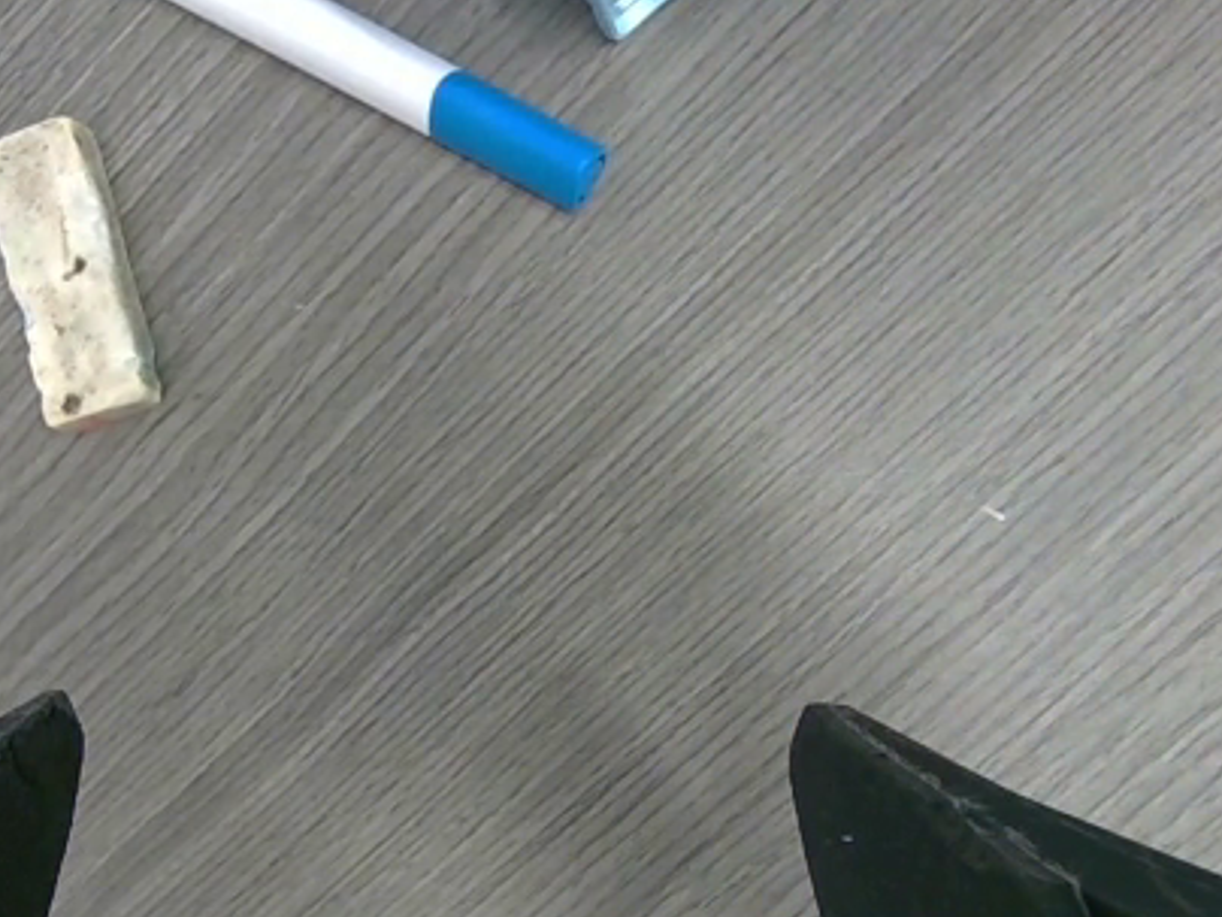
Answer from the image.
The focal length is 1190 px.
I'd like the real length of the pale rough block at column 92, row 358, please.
0.055 m end to end.

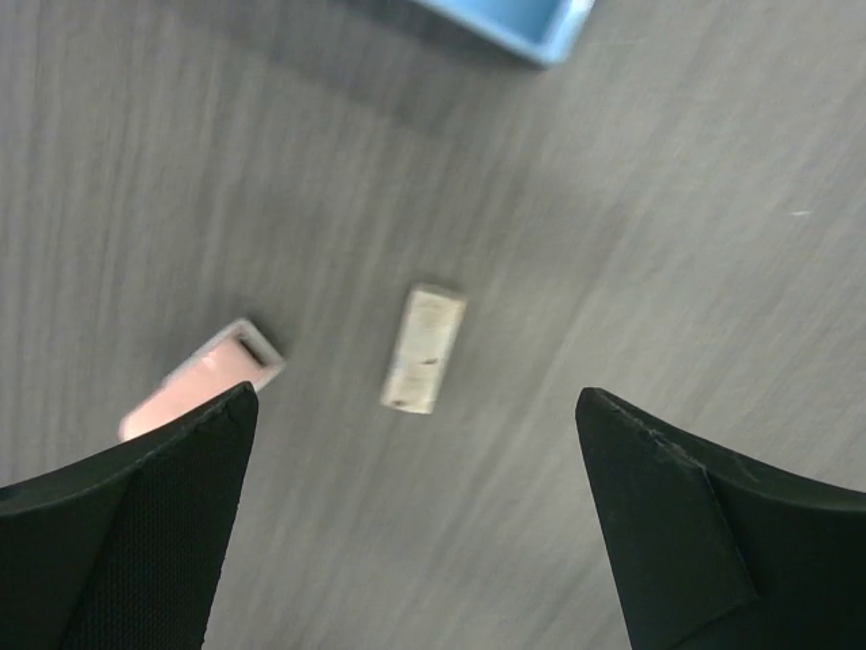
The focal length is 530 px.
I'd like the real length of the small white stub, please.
0.054 m end to end.

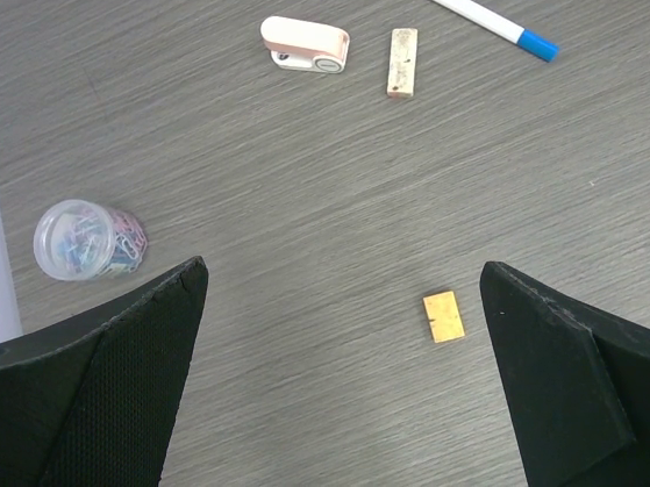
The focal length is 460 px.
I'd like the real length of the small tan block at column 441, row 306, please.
0.032 m end to end.

